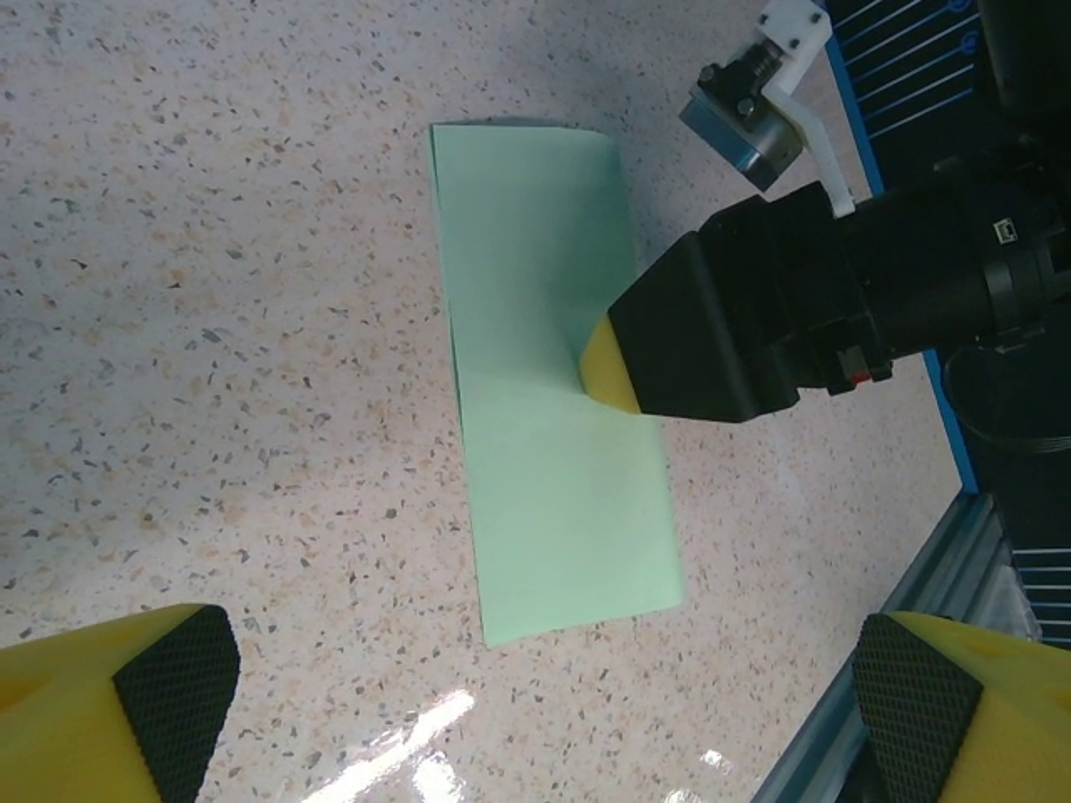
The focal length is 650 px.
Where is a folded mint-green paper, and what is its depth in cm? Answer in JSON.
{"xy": [544, 470], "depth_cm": 25.3}
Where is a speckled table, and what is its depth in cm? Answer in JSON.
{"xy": [203, 251], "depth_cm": 18.4}
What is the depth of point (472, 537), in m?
0.226
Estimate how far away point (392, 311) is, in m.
0.222
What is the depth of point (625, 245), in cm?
31.7
